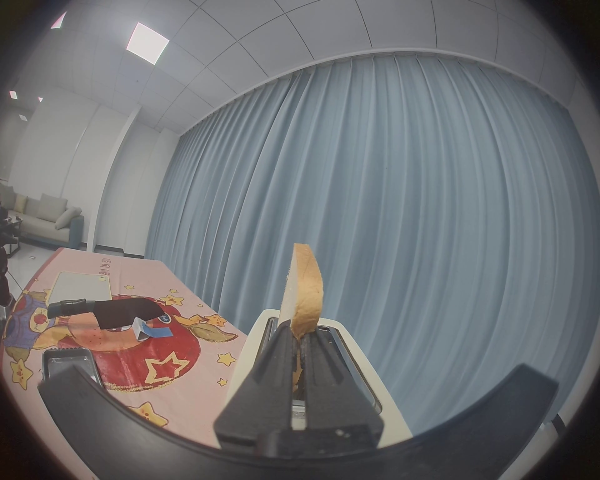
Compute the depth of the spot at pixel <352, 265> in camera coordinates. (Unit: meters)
The depth is 0.669 m.
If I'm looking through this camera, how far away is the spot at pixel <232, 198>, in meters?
Looks like 1.187 m.
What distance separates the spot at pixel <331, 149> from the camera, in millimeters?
It's about 802 mm away.
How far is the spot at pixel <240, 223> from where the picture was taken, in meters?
Roughly 1.072 m.
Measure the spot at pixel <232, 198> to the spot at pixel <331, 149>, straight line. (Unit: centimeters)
81.7 cm
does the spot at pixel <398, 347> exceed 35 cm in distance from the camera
yes
